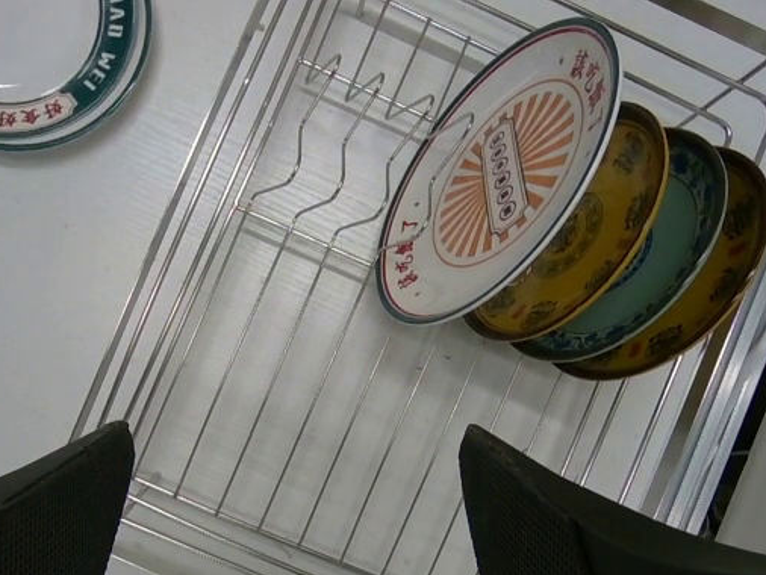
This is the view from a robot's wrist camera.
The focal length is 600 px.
Is the teal plate @ x=685, y=233 less or more of a hazard to an arm working on the left side of the view than to one on the right?
1: more 2: less
=> 2
In the picture, is moving to the white sunburst plate @ x=509, y=158 from the centre a move towards or away from the right edge?
1: towards 2: away from
=> 1
Hooking the teal plate @ x=685, y=233 and towing it rightward across the picture would take it which way, toward the centre or away from the centre?
1: toward the centre 2: away from the centre
=> 2
